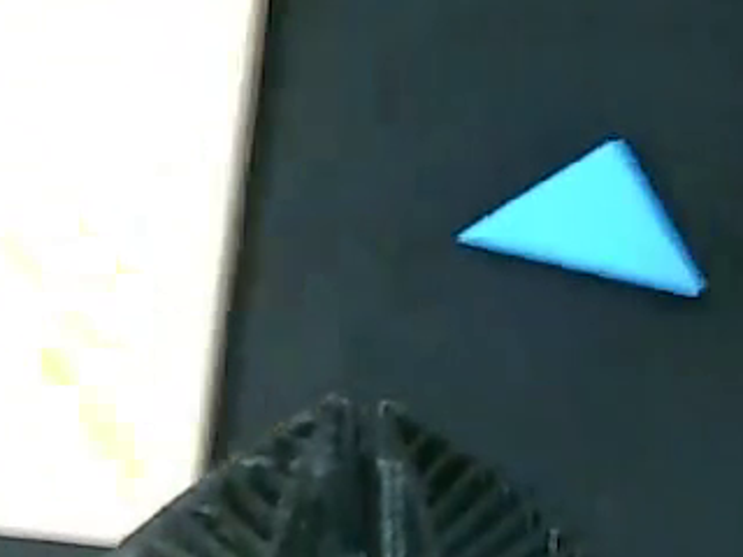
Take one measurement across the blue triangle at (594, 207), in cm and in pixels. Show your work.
Actual span ≈ 2.6 cm
Edge pixels: (579, 273), (610, 140)
Span in pixels = sqrt((610 - 579)^2 + (273 - 140)^2) = 137 px
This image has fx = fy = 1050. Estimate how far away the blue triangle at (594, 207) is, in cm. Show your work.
Depth = focal length * actual span / span in pixels = 1050 * 2.6 / 137 = 19.9 cm
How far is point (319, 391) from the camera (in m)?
0.216
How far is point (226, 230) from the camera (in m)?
0.211
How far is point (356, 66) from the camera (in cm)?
20.9
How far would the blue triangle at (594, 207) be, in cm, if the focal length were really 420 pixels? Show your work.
Depth = focal length * actual span / span in pixels = 420 * 2.6 / 137 = 8.0 cm
